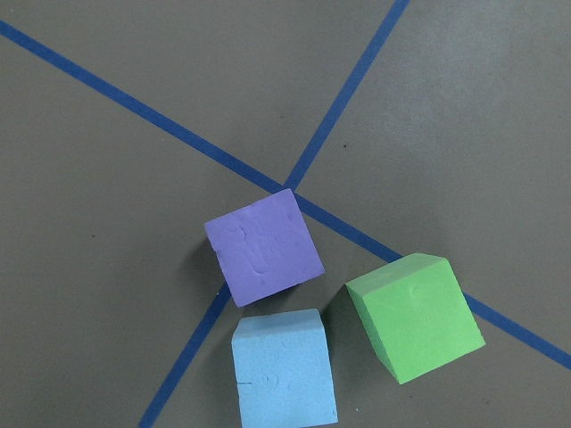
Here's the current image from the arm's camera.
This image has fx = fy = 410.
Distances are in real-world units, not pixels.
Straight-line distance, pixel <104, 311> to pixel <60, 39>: 21.6 centimetres.
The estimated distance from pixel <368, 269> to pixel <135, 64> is 24.2 centimetres.
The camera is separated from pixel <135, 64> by 32.2 centimetres.
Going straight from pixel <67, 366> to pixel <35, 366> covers 2.5 centimetres.
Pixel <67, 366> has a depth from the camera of 31.2 centimetres.
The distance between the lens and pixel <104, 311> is 31.4 centimetres.
